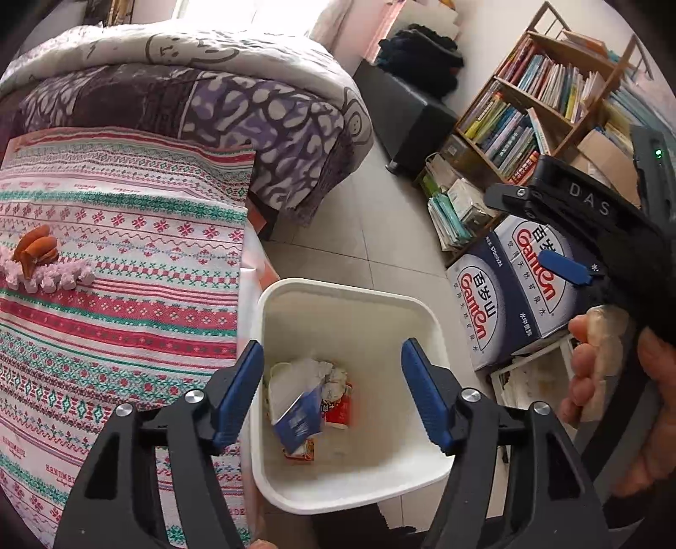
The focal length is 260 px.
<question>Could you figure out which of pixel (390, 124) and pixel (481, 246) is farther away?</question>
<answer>Pixel (390, 124), by depth.</answer>
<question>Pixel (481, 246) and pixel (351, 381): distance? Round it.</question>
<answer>Best guess: 58 centimeters.</answer>
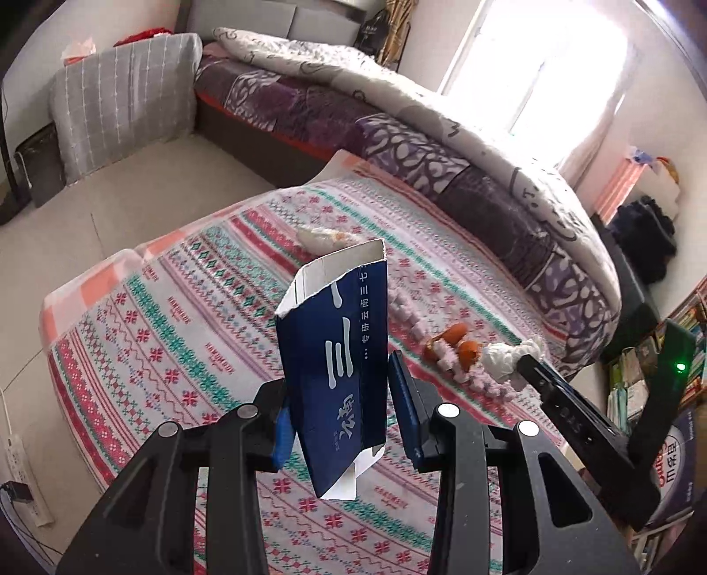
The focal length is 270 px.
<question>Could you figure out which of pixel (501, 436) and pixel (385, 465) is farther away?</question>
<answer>Pixel (385, 465), by depth.</answer>
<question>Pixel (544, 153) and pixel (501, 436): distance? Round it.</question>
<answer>Best guess: 273 centimeters.</answer>
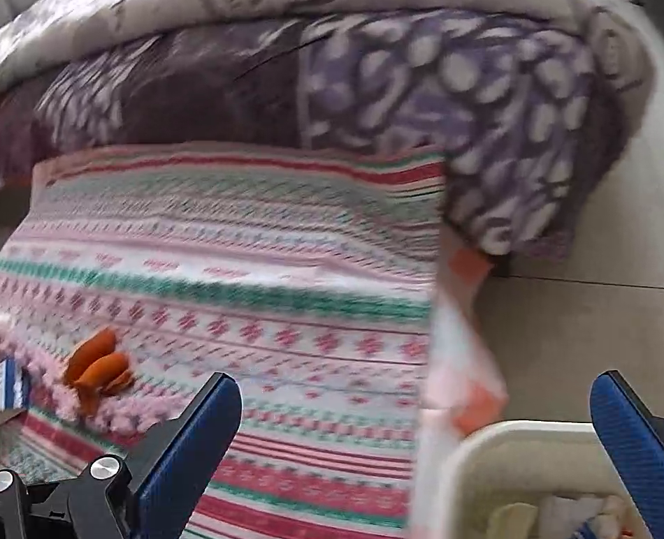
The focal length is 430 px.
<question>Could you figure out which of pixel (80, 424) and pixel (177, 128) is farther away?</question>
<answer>Pixel (177, 128), by depth.</answer>
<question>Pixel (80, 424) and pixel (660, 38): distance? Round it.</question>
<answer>Best guess: 161 centimeters.</answer>
